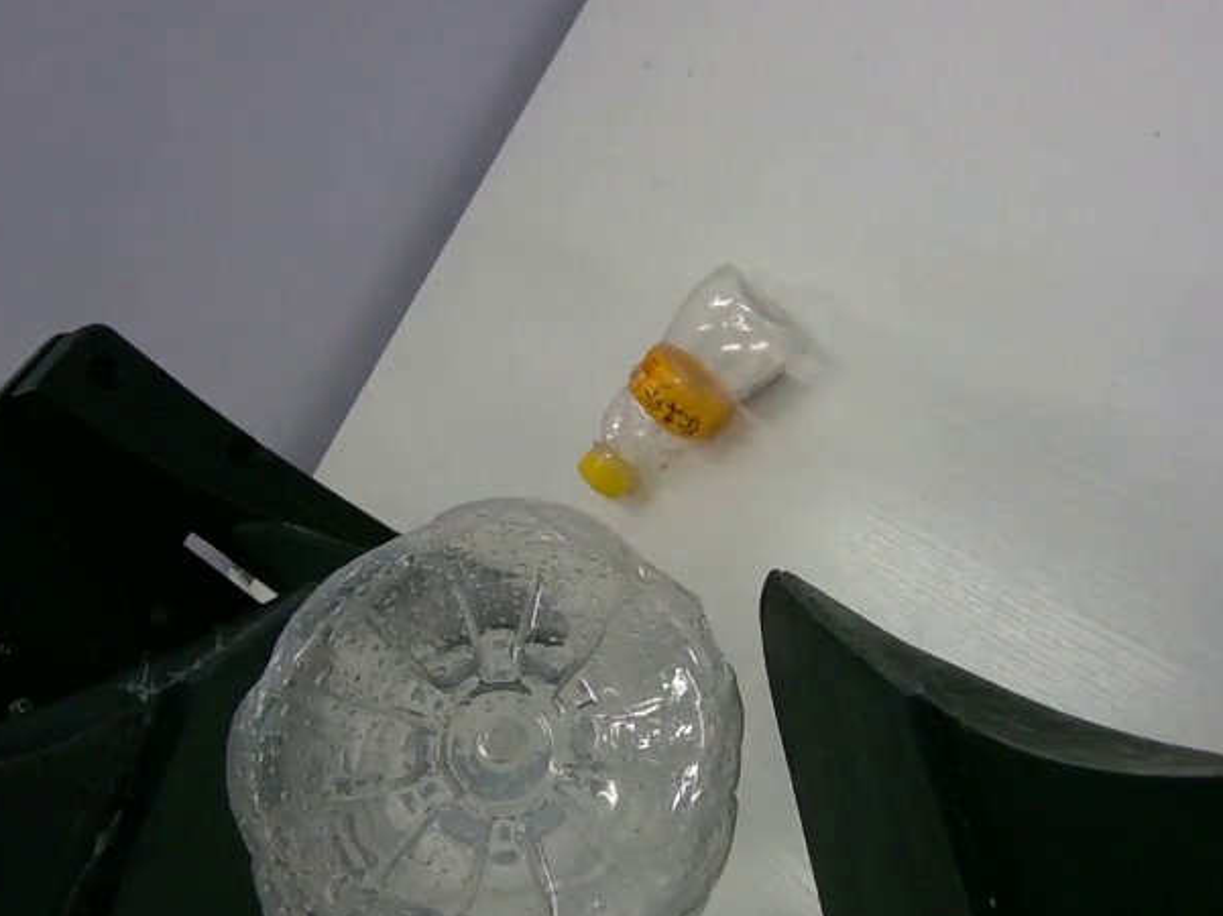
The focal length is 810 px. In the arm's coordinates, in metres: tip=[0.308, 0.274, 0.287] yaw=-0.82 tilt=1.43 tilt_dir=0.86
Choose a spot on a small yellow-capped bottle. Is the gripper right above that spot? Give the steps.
Small yellow-capped bottle: at (701, 381)
Spot straight below the gripper: (956, 781)
Error right in the image ≈ -0.071 m
Error up in the image ≈ 0.207 m
Image right, in the arm's axes = (cos(yaw), sin(yaw)) = (cos(-0.82), sin(-0.82)) = (0.682, -0.731)
Image up, in the arm's axes = (-sin(yaw), cos(yaw)) = (0.731, 0.682)
Move = error right · image right + error up · image up = -0.071 · (0.682, -0.731) + 0.207 · (0.731, 0.682) = (0.103, 0.193) m
New position = tip + move = (0.308, 0.274) + (0.103, 0.193) = (0.411, 0.467) m
Distance to move = √(0.103² + 0.193²) = 0.219 m
Lined up (within 0.02 m)? 0.219 ≥ 0.02, so no
